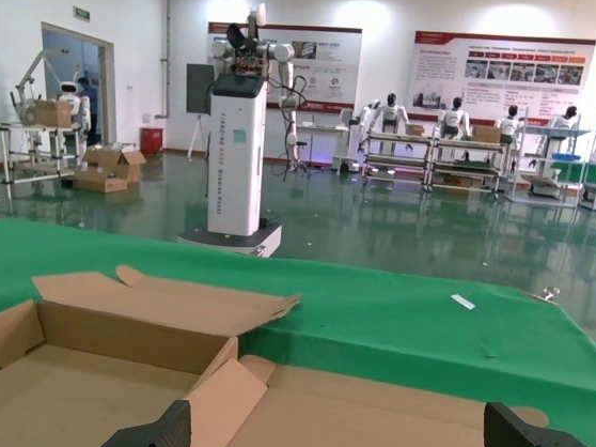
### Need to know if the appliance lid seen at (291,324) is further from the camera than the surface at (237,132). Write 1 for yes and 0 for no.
no appliance lid visible

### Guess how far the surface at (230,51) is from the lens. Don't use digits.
two hundred fifty-two centimetres

